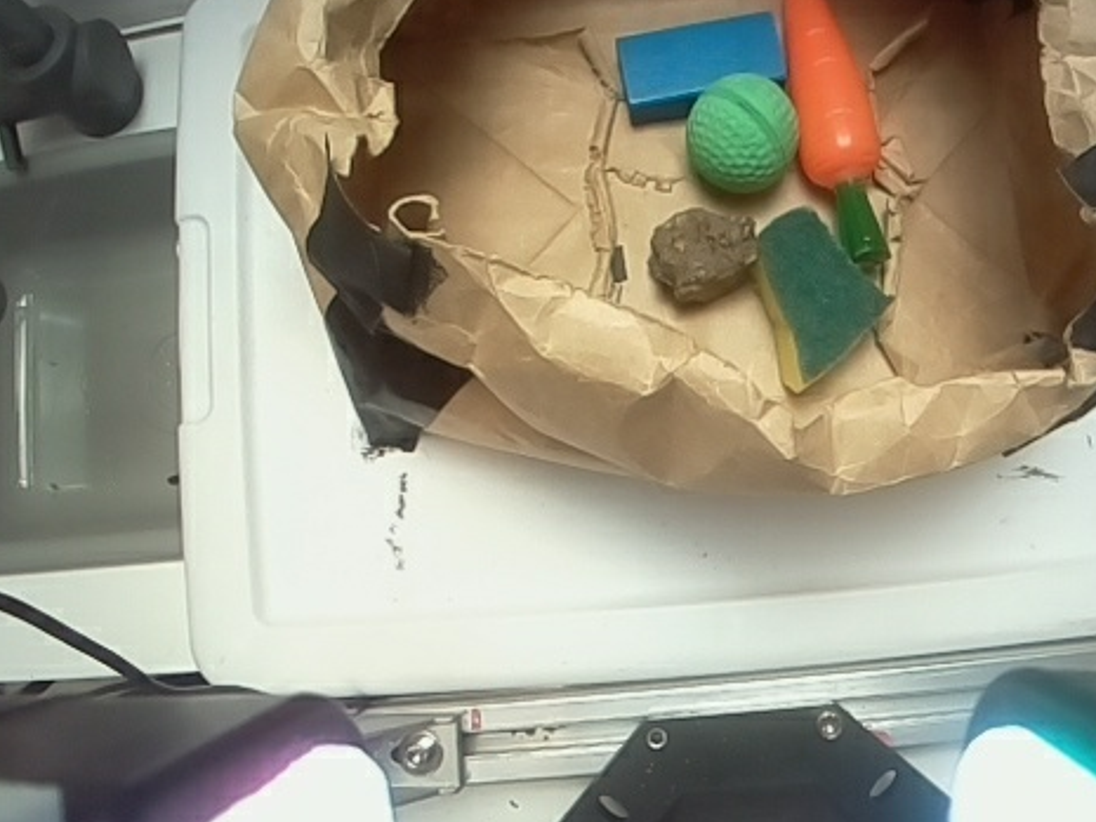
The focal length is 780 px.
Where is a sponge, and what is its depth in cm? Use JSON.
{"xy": [823, 305], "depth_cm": 26.5}
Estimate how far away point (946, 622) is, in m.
0.269
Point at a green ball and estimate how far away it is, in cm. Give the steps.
Location: (741, 128)
Opposite edges: (742, 74), (742, 191)
Apparent span = 191 - 74 = 117 px
Physical span ≈ 4.0 cm
Distance = focal length × physical span / apparent span = 780 × 4.0 / 117 = 26.7 cm
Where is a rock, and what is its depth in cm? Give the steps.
Location: (703, 250)
Opposite edges: (651, 255), (755, 255)
Apparent span = 755 - 651 = 104 px
Physical span ≈ 3.6 cm
Distance = focal length × physical span / apparent span = 780 × 3.6 / 104 = 27.0 cm
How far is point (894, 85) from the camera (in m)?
0.295
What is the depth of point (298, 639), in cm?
27.4
